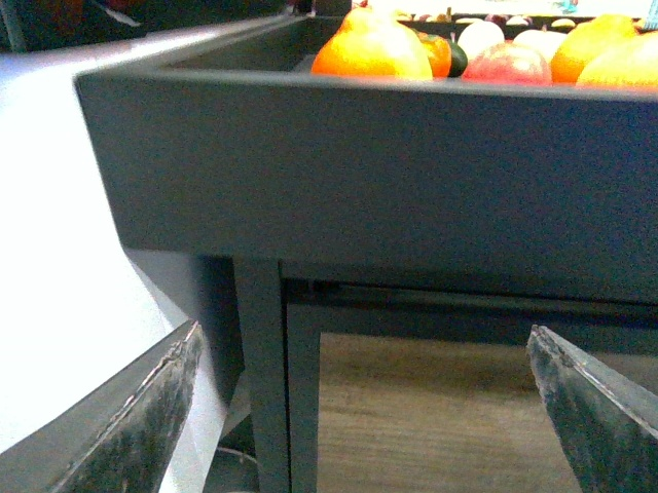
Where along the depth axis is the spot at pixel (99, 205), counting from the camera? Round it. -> 22 cm
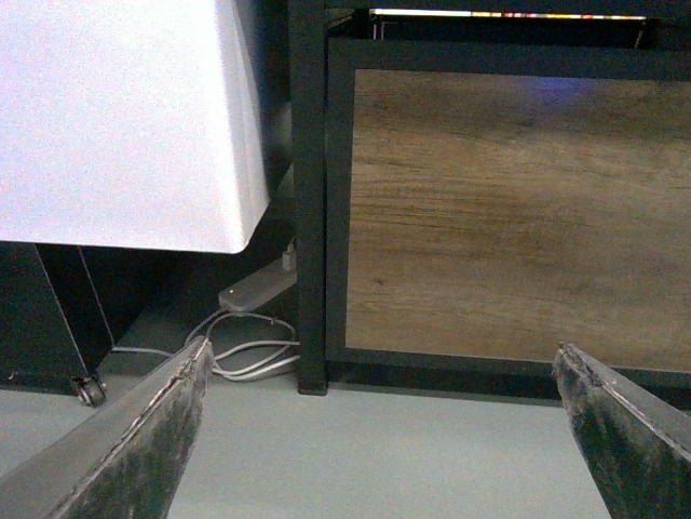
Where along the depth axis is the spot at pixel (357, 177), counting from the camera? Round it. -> 53 cm
